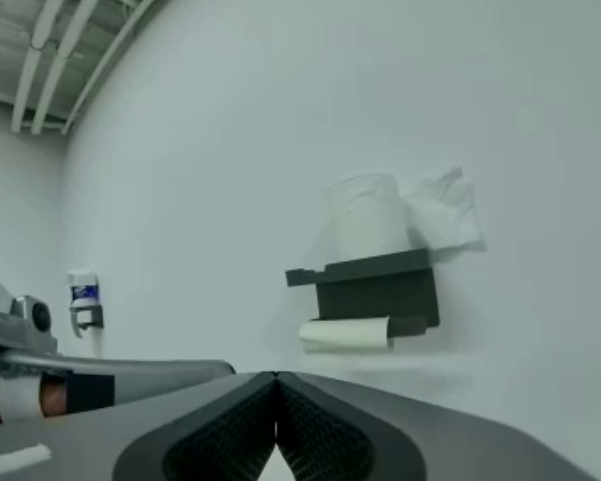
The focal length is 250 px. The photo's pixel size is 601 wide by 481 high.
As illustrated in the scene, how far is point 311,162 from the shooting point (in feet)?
1.343

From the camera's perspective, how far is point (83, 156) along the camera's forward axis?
3.895 feet

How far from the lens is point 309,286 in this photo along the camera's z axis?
0.397 m

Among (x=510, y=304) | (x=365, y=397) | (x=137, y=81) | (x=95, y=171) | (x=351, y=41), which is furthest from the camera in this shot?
(x=95, y=171)

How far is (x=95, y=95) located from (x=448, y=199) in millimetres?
2054

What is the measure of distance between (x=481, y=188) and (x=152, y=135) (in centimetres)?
86.2

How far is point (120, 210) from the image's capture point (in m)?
0.782

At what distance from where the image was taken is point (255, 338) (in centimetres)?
44.5

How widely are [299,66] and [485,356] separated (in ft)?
1.817

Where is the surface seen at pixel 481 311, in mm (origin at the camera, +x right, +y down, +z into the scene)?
(225, 86, 277)

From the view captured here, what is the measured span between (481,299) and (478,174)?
155 millimetres

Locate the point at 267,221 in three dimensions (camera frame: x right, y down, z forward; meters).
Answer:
(-0.058, -0.033, 0.447)

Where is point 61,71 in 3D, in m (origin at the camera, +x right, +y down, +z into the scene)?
(-1.453, -1.066, 1.014)

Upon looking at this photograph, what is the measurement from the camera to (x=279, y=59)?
18.21 inches

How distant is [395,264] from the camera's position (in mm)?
249

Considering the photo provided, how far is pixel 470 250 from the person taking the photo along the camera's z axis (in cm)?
29.1

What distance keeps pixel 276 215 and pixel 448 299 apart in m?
0.294

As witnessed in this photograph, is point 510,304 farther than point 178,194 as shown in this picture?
No

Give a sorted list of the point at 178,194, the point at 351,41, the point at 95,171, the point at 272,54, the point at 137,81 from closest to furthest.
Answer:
the point at 351,41 → the point at 272,54 → the point at 178,194 → the point at 137,81 → the point at 95,171

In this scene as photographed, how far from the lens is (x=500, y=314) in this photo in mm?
265

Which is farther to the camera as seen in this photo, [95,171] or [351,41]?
[95,171]

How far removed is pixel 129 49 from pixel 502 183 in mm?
1713

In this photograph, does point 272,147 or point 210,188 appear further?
point 210,188
